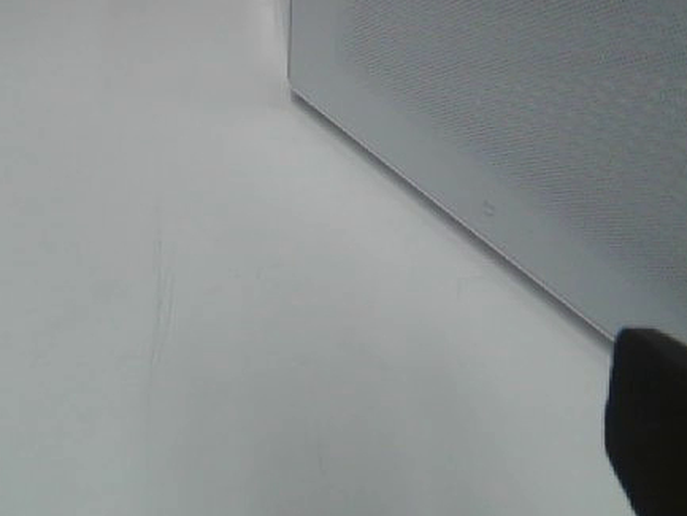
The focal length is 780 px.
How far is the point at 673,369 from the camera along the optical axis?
10.7 centimetres

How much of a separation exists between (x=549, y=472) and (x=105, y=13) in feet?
1.53

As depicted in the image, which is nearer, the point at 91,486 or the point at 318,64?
the point at 91,486

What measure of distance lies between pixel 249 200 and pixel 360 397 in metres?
0.15

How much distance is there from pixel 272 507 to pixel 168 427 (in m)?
0.07

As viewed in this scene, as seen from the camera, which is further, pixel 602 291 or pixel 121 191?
pixel 121 191

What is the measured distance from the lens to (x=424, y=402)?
415 mm

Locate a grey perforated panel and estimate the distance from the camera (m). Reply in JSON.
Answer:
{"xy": [559, 67], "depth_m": 0.359}

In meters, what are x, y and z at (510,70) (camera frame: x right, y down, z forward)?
(0.081, -0.091, 0.383)

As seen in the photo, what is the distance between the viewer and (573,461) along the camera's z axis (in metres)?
0.40

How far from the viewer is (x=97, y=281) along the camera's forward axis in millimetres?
451

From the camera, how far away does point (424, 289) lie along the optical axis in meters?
0.46

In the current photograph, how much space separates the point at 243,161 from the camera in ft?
1.69

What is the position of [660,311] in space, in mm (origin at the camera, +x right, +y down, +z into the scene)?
(153, 25, 392)

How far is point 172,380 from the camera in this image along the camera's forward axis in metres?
0.41

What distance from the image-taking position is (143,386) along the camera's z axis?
41.2 cm

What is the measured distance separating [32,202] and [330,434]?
24.1cm

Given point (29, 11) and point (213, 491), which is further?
point (29, 11)
